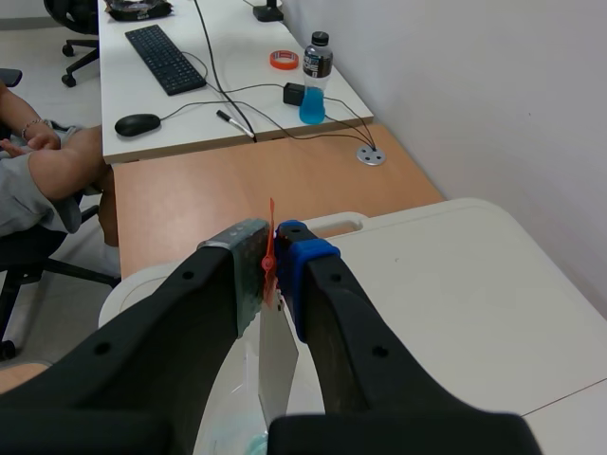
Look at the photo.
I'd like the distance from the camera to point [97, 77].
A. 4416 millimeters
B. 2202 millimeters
B
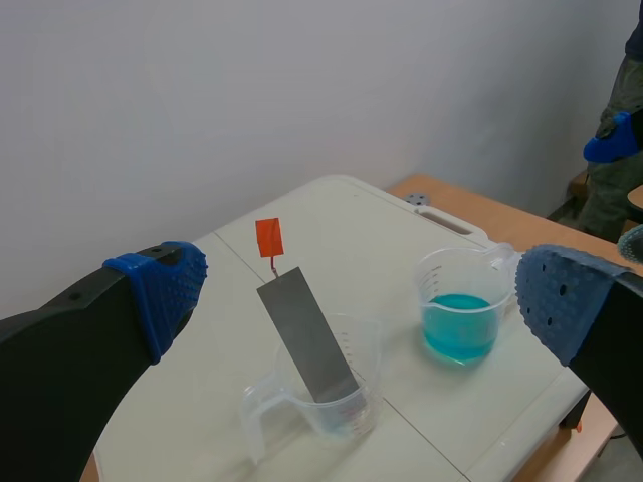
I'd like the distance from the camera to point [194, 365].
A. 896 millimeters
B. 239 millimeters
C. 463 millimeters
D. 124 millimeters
C
